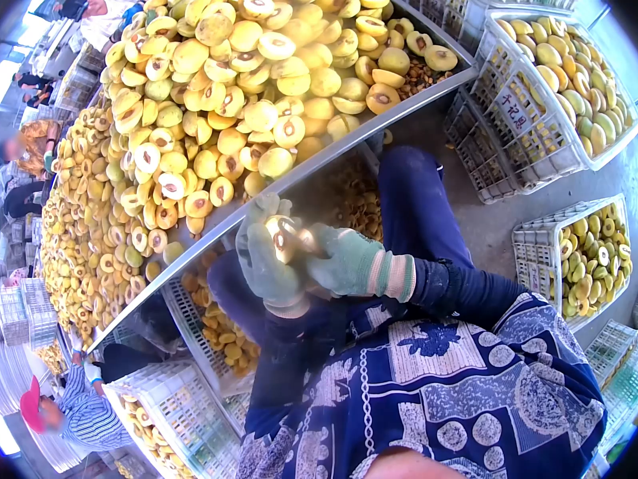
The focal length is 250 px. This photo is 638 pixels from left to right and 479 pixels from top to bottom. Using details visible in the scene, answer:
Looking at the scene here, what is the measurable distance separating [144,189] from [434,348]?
0.604m

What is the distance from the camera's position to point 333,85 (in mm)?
373

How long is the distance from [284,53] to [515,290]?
0.479m

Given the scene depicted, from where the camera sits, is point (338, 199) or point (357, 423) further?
point (338, 199)

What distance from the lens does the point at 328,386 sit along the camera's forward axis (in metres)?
0.247

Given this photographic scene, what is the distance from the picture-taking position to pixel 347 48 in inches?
13.36

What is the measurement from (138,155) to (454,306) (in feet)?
1.973

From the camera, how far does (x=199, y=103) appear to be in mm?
367

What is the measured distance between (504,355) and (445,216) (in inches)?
9.86

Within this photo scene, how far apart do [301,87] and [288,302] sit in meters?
0.350

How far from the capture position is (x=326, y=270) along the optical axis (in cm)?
27.3

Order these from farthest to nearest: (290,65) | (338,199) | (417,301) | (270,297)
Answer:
1. (338,199)
2. (290,65)
3. (270,297)
4. (417,301)

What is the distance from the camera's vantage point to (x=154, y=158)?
402 millimetres

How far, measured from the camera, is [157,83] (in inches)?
12.36

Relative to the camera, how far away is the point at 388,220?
0.417 m

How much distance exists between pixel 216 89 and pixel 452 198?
2.621 feet

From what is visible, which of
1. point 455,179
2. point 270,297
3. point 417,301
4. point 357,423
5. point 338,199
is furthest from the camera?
point 455,179

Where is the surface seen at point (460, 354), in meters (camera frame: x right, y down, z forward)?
(0.148, 0.119, 0.203)

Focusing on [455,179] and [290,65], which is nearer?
[290,65]

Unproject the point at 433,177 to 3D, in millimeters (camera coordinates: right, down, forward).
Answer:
(190, -102, 365)

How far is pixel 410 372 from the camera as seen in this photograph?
0.214 m

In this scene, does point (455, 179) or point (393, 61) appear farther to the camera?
point (455, 179)

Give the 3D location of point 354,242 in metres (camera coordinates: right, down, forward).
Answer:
(0.040, 0.003, 0.271)
